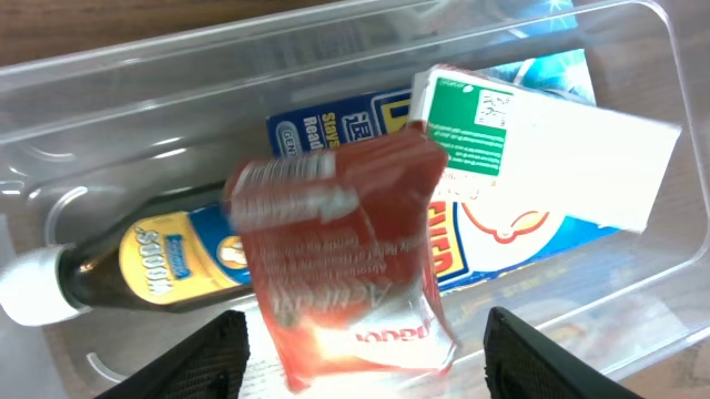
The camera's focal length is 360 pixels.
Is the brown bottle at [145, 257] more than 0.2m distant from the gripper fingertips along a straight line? No.
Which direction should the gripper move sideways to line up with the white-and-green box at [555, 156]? Right.
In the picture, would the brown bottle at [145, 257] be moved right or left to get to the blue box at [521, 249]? Right.
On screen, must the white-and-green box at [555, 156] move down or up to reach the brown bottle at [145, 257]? Down.
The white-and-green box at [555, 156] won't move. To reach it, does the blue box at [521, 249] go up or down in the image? Up.
